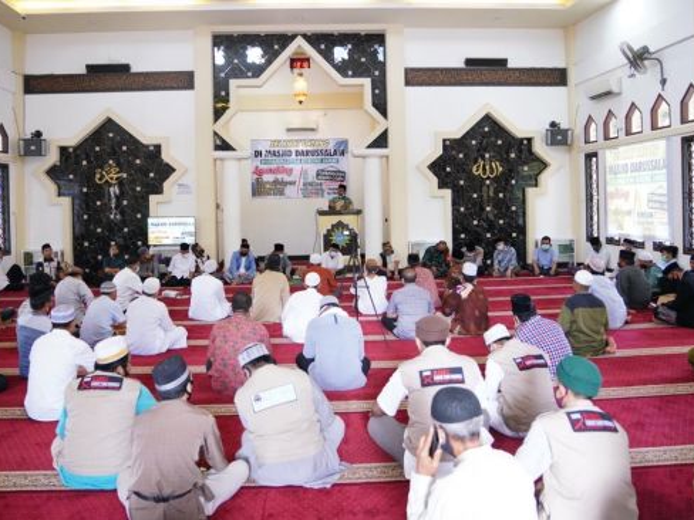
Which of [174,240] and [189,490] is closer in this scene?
[189,490]

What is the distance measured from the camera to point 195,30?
9.24m

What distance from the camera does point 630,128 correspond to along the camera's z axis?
27.3ft

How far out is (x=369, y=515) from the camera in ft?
7.65

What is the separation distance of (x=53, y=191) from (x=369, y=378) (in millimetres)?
7118

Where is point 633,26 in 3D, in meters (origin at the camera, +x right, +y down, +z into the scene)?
(3.42, -2.79, 8.04)

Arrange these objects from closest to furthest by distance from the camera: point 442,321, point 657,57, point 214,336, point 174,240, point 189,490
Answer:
point 189,490
point 442,321
point 214,336
point 657,57
point 174,240

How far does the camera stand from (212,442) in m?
2.27

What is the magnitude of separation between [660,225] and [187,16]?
21.1 ft

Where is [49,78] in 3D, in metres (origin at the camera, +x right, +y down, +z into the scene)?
(-4.20, -2.56, 9.33)

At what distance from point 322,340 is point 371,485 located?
1119 millimetres

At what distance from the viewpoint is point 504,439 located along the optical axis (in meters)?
2.97

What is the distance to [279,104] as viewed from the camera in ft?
38.7

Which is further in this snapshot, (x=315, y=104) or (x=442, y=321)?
(x=315, y=104)

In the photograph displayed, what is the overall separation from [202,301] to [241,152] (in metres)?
3.79

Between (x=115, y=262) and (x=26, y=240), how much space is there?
2.29 m

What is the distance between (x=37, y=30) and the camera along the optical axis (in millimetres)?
9149

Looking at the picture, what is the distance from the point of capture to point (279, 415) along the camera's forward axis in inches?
95.1

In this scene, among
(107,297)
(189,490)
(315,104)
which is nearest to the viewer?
(189,490)

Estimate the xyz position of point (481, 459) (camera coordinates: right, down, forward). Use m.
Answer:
(0.31, 0.46, 1.54)

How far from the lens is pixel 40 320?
13.0 ft

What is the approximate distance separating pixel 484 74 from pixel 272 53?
9.94ft
